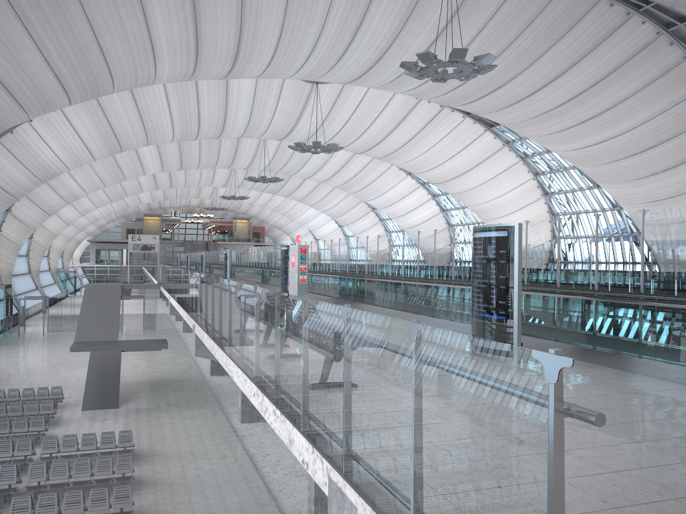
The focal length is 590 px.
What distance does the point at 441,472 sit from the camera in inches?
99.1

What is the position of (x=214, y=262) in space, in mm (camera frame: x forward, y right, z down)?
(59517, -12919, 570)

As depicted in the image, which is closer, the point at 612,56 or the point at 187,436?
the point at 187,436

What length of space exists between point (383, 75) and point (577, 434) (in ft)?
103

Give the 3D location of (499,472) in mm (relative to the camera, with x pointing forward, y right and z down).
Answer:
(2118, 558, 770)

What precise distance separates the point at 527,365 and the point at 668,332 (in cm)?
599

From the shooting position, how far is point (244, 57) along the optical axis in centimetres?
2973

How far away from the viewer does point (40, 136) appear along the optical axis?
131 feet

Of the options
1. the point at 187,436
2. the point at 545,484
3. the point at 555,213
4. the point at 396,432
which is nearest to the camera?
the point at 545,484

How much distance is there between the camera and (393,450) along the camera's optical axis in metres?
2.98

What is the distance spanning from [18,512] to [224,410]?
1166 centimetres

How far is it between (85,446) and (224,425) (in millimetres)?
5295

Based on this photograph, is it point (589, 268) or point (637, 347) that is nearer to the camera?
point (637, 347)

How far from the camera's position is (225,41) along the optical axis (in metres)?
27.8

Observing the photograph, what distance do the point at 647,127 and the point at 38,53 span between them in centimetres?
3217

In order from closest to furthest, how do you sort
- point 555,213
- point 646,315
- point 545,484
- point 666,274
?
point 545,484 → point 646,315 → point 666,274 → point 555,213

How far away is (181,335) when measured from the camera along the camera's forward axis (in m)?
49.7

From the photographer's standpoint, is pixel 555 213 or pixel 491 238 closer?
pixel 491 238

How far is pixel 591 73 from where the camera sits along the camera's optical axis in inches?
1270

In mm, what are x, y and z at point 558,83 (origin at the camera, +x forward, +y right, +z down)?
(33142, 12015, -9698)

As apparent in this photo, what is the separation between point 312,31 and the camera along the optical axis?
93.3 feet

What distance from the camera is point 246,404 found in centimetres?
2329

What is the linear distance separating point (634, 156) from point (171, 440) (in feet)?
105
